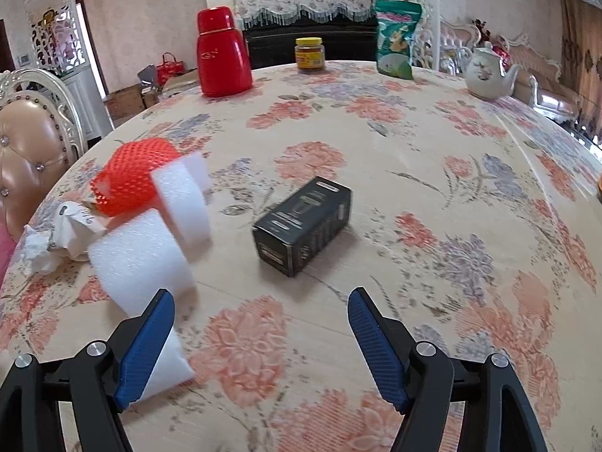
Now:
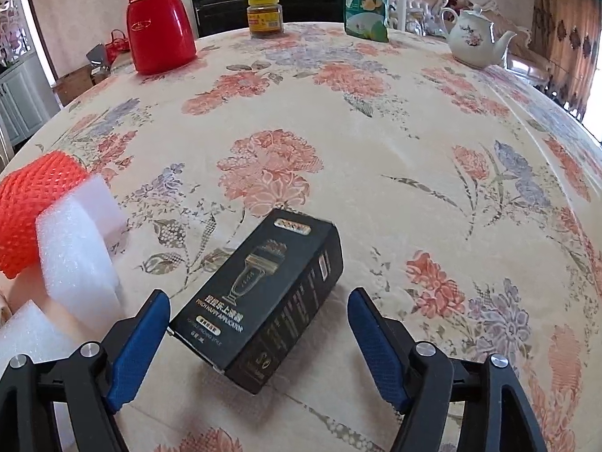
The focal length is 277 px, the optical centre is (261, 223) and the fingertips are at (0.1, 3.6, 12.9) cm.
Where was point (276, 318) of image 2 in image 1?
[314, 231]
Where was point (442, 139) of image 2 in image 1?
[439, 152]
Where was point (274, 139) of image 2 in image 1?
[314, 147]
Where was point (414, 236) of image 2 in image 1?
[404, 204]
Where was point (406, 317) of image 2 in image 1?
[392, 245]
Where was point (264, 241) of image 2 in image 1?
[311, 191]
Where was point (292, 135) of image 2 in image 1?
[327, 146]
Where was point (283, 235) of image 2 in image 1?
[322, 189]
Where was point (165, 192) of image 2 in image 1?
[238, 173]
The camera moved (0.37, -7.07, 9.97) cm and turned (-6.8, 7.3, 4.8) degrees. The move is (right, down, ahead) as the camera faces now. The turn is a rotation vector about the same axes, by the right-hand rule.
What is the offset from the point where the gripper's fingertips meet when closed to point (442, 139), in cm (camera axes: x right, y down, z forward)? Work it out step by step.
In image 1: (439, 152)
Lens distortion: significant, but it mostly cancels in the depth
Without the rotation = (439, 152) rotated by (6.8, -7.3, -4.8) degrees = (391, 109)
Parallax in x = 391 - 442 = -51 px
Pixels from centre = 391 - 261 = 130 px
Depth = (focal length * move right - pixels from centre * move ahead) / parallax = (277 * 0.37 - 130 * 9.97) / (-51) = (102.49 - 1296.1) / (-51) = -1193.61 / (-51) = 23.4 cm
Right of the camera ≈ 18.9 cm
Down from the camera ≈ -8.8 cm
Offset = (right, down, depth) - fingertips = (18.9, -8.8, 23.4) - (0.1, 3.6, 12.9) = (18.8, -12.4, 10.5) cm
Is that point where the fingertips would close? no
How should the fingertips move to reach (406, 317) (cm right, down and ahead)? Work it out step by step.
In image 1: (392, 245)
Lens distortion: too large to triangulate
Depth by eye ≈ 13.6 cm
Right of the camera ≈ 8.3 cm
Down from the camera ≈ 5.4 cm
Offset = (right, down, depth) - fingertips = (8.3, 5.4, 13.6) - (0.1, 3.6, 12.9) = (8.2, 1.8, 0.7) cm
Is that point where the fingertips would close? no
